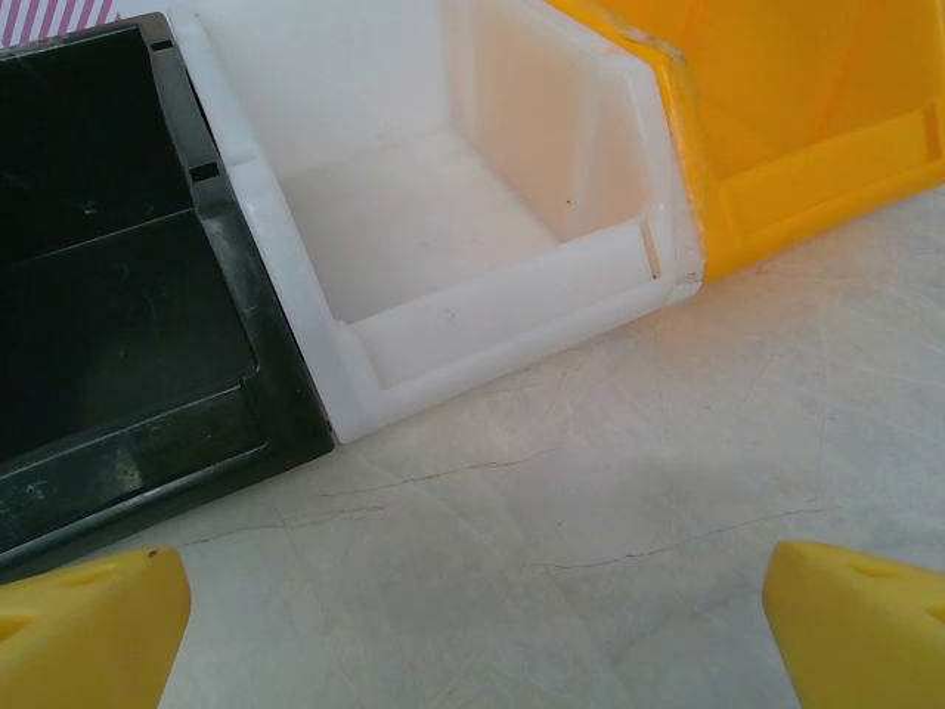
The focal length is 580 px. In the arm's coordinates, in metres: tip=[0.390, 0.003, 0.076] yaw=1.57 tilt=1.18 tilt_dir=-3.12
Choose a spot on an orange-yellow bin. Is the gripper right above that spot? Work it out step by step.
Orange-yellow bin: at (802, 104)
Where the gripper would land: (488, 672)
Gap right in the image ≈ 0.146 m
Gap up in the image ≈ 0.216 m
Image right, in the arm's axes = (cos(yaw), sin(yaw)) = (cos(1.57), sin(1.57)) = (0.001, 1.000)
Image up, in the arm's axes = (-sin(yaw), cos(yaw)) = (-1.000, 0.001)
Move = gap right × image right + gap up × image up = 0.146 × (0.001, 1.000) + 0.216 × (-1.000, 0.001) = (-0.216, 0.146) m
Goal = tip + move = (0.390, 0.003) + (-0.216, 0.146) = (0.174, 0.149) m
Distance to move = √((-0.216)² + 0.146²) = 0.261 m
Lined up (within 0.02 m)? 0.261 ≥ 0.02, so no
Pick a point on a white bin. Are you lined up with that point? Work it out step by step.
White bin: at (458, 183)
Where the gripper would land: (488, 672)
Gap right in the image ≈ -0.008 m
Gap up in the image ≈ 0.204 m
Image right, in the arm's axes = (cos(yaw), sin(yaw)) = (cos(1.57), sin(1.57)) = (0.001, 1.000)
Image up, in the arm's axes = (-sin(yaw), cos(yaw)) = (-1.000, 0.001)
Move = gap right × image right + gap up × image up = -0.008 × (0.001, 1.000) + 0.204 × (-1.000, 0.001) = (-0.204, -0.008) m
Goal = tip + move = (0.390, 0.003) + (-0.204, -0.008) = (0.186, -0.005) m
Distance to move = √((-0.204)² + (-0.008)²) = 0.204 m
Lined up (within 0.02 m)? 0.204 ≥ 0.02, so no
